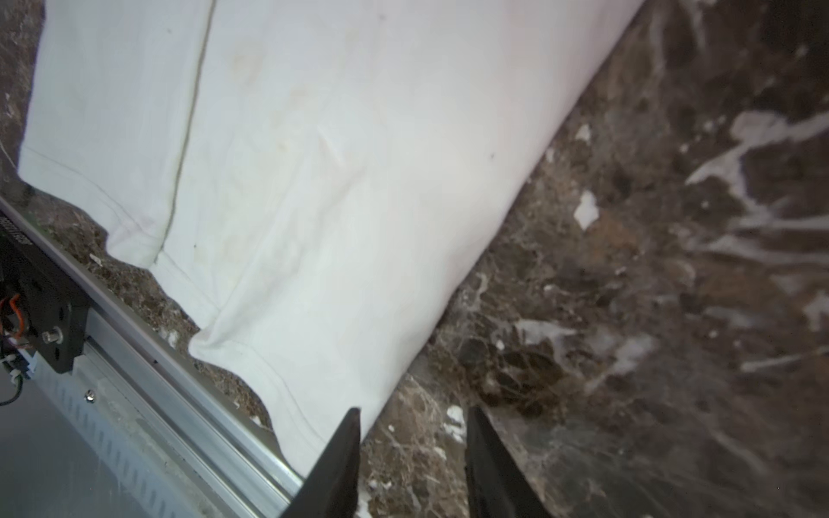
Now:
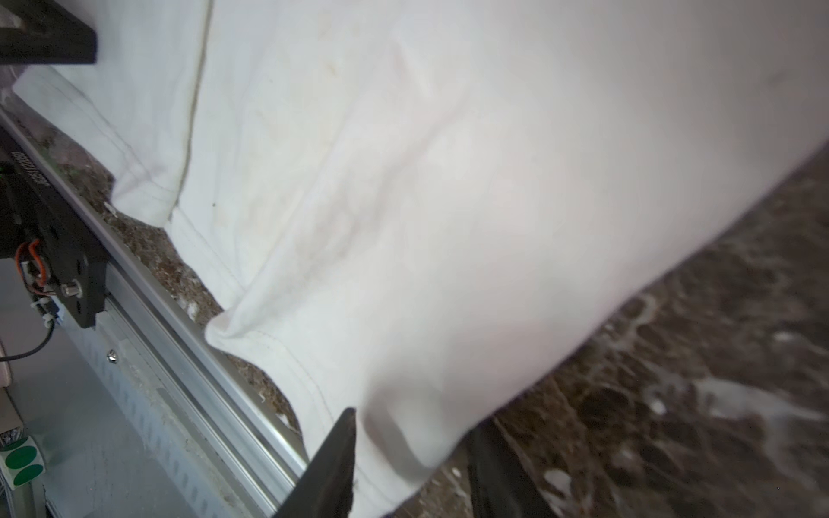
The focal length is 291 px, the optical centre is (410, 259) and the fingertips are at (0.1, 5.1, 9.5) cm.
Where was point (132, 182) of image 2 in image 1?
[124, 233]
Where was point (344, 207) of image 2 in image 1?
[294, 237]
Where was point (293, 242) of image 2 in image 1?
[258, 265]
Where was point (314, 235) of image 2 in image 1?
[273, 258]
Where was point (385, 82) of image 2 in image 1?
[315, 156]
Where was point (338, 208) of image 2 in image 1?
[289, 238]
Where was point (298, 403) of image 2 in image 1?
[268, 398]
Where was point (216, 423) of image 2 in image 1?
[194, 441]
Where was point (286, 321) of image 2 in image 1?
[255, 328]
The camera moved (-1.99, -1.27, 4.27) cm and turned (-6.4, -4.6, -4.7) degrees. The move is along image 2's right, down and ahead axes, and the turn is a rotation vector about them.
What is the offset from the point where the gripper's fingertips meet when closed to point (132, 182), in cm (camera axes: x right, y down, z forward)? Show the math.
Same point in image 1: (124, 233)
Lens distortion: small
Without the rotation = (124, 233) rotated by (6.4, 4.6, 4.7) degrees = (166, 181)
Shift in x = 166 - 132 = 34 px
Pixels from centre = 166 - 410 = -244 px
Depth = (focal length * move right - pixels from centre * move ahead) / shift = (291 * (-1.99) - (-244) * 4.27) / 34 = (-579.09 - (-1041.88)) / 34 = 462.79 / 34 = 13.6 cm
Right of the camera: about -13.1 cm
Down from the camera: about -3.4 cm
From the fingertips = (right, down, depth) - fingertips = (-13.1, -3.4, 13.6) - (0.1, 5.1, 9.5) = (-13.2, -8.5, 4.1) cm
Between the fingers? no
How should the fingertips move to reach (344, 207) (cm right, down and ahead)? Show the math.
Same point in image 1: (294, 237)
Lens distortion: small
Without the rotation = (294, 237) rotated by (6.4, 4.6, 4.7) degrees = (322, 197)
Shift in x = 322 - 344 = -22 px
Pixels from centre = 322 - 410 = -88 px
Depth = (focal length * move right - pixels from centre * move ahead) / shift = (291 * (-1.99) - (-88) * 4.27) / (-22) = (-579.09 - (-375.76)) / (-22) = -203.33 / (-22) = 9.2 cm
Right of the camera = (x - centre x) * depth / focal length = (344 - 410) * 9.2 / 291 = -2.1 cm
Down from the camera = (y - centre y) * depth / focal length = (207 - 259) * 9.2 / 291 = -1.6 cm
From the fingertips = (right, down, depth) - fingertips = (-2.1, -1.6, 9.2) - (0.1, 5.1, 9.5) = (-2.2, -6.7, -0.3) cm
Between the fingers? no
